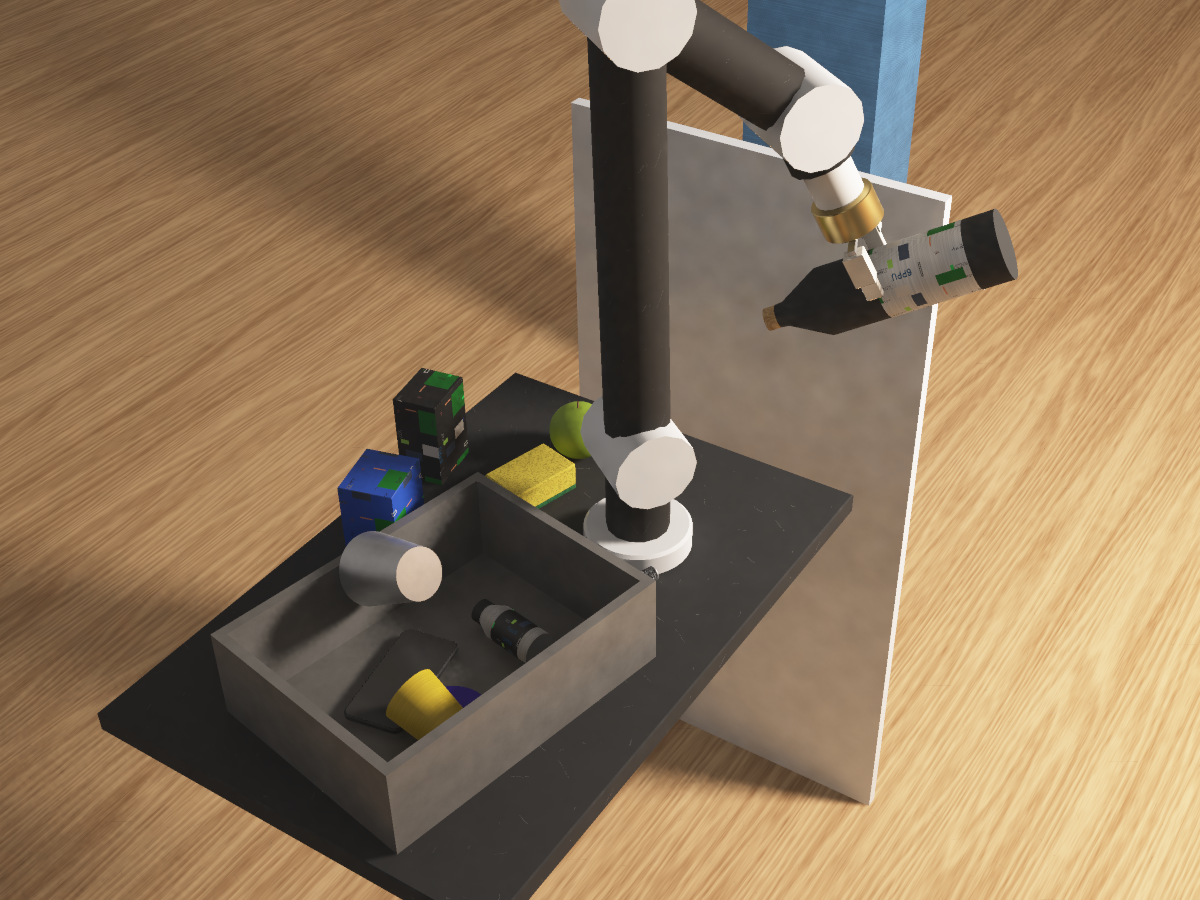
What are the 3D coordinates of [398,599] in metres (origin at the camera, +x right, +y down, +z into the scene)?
(-0.228, 0.169, 1.801)

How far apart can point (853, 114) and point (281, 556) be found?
6.071 ft

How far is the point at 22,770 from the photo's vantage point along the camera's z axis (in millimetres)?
2816

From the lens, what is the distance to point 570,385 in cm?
375.2

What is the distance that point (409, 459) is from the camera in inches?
76.60

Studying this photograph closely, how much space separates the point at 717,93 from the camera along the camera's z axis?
1716 mm

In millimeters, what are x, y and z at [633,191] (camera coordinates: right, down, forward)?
(36, -276, 1703)

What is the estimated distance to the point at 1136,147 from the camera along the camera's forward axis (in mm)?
4697

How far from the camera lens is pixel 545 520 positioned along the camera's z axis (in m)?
1.905

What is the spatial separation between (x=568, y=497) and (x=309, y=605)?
432 mm

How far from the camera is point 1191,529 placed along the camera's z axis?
3.293 meters

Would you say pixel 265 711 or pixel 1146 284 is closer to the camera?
pixel 265 711

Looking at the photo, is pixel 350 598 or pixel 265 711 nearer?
pixel 265 711

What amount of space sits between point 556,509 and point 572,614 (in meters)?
0.209

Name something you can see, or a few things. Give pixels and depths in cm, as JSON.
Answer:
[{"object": "sponge", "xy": [537, 476], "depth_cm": 210.4}, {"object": "cup", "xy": [388, 570], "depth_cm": 178.7}]

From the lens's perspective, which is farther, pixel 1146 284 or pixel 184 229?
pixel 184 229

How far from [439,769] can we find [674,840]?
1.106 meters

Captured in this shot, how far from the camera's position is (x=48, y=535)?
3.338 meters
